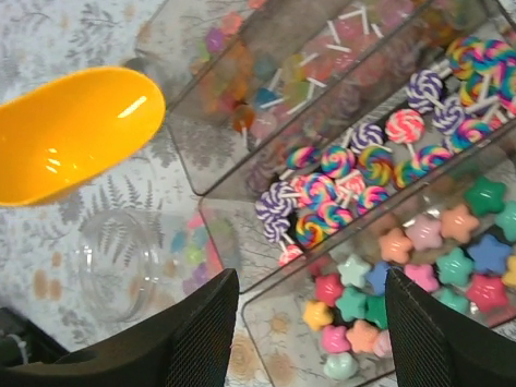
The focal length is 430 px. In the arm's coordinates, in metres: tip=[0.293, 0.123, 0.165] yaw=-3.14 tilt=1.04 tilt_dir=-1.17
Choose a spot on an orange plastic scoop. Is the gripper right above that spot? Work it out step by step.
Orange plastic scoop: pixel (56, 136)
Where the gripper would land: (436, 262)
Offset right in the image ≈ -0.173 m
Offset up in the image ≈ 0.072 m
Image right, in the arm's axes = (cos(yaw), sin(yaw)) = (cos(-3.14), sin(-3.14)) = (-1.000, -0.002)
Image up, in the arm's axes = (-sin(yaw), cos(yaw)) = (0.002, -1.000)
Move = offset right * image right + offset up * image up = -0.173 * (-1.000, -0.002) + 0.072 * (0.002, -1.000) = (0.173, -0.072) m
New position = tip + move = (0.293, 0.123) + (0.173, -0.072) = (0.466, 0.051) m
Length of the move = sqrt(0.173^2 + (-0.072)^2) = 0.187 m
Lined up (within 0.02 m)? 0.187 >= 0.02, so no
